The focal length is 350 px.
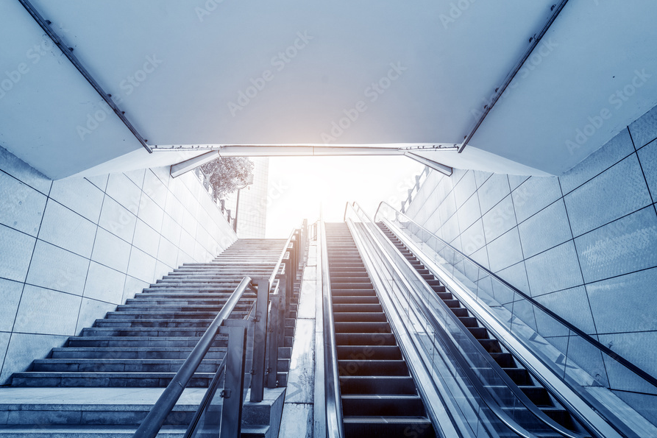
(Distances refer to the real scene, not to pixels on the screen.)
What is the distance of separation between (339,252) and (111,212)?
16.5 feet

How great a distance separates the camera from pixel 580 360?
3.25m

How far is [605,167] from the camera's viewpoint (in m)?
3.48

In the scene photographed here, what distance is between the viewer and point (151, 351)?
3.60 metres

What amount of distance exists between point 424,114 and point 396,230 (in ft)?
18.2

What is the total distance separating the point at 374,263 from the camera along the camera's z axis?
640 centimetres

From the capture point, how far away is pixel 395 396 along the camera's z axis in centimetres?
307

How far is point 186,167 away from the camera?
6863mm

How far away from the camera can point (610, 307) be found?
3.44 meters

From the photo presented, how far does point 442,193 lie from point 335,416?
6.70m

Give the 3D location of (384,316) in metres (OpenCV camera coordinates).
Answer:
(0.75, 1.32, 4.79)

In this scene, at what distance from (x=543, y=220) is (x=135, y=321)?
529cm

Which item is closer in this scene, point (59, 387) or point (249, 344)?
point (249, 344)

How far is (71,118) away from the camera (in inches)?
129

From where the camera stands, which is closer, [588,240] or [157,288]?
[588,240]

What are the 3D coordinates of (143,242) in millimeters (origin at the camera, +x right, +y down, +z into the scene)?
(-3263, 417, 6039)

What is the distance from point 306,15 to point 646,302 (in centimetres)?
367

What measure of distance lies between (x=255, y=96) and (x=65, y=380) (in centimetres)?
330

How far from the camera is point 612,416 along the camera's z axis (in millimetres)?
2683

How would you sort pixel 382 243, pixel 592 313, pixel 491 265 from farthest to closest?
pixel 382 243 > pixel 491 265 > pixel 592 313

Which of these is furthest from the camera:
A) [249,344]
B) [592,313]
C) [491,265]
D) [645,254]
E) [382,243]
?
[382,243]

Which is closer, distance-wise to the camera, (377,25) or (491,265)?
(377,25)

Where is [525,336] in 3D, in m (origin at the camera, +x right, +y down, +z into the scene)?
(2.02, 1.20, 3.70)
